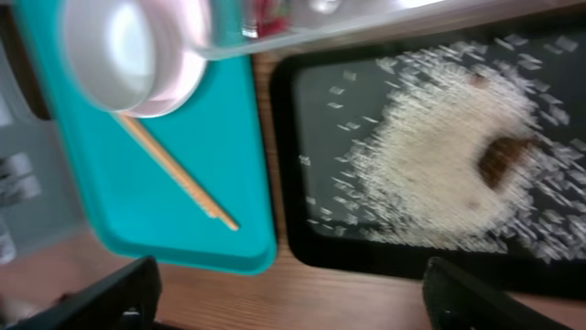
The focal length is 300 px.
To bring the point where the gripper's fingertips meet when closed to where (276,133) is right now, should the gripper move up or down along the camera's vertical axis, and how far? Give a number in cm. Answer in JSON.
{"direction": "up", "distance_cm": 6.1}

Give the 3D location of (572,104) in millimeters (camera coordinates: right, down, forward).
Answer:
(190, -40, 198)

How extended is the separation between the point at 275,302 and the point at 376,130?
0.242 meters

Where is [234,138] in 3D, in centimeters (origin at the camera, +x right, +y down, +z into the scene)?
(-5.9, -2.6, 31.5)

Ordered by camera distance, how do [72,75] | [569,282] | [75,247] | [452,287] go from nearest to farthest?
[452,287], [569,282], [72,75], [75,247]

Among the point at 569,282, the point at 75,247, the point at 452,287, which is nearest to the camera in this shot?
the point at 452,287

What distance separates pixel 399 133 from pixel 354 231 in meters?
0.105

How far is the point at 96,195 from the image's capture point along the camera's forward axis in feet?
1.423

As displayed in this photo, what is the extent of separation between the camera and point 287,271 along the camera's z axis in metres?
0.339

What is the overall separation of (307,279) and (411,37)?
0.259 m

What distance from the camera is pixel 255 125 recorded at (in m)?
0.293

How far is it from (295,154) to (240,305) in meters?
0.230

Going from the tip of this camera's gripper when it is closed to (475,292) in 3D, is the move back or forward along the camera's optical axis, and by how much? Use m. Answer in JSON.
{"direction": "back", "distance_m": 0.026}

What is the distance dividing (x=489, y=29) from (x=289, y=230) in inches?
8.79

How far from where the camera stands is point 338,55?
24.4cm

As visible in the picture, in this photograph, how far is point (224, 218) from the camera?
0.346 meters

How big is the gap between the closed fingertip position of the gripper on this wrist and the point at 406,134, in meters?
0.187

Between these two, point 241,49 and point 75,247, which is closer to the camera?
point 241,49

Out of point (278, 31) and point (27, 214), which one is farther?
point (27, 214)

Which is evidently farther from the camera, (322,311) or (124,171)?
(124,171)

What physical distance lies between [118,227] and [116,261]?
2.71 inches

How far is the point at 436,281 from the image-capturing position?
0.087 metres

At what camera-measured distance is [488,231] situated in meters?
0.241

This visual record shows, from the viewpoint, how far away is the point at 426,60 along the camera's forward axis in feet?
0.733

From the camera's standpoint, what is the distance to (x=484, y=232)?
242 mm

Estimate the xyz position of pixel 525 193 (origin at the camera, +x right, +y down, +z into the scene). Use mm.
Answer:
(178, 23, 223)

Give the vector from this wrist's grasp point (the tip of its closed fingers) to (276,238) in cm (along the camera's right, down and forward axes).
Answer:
(-1.5, 4.8, 23.4)
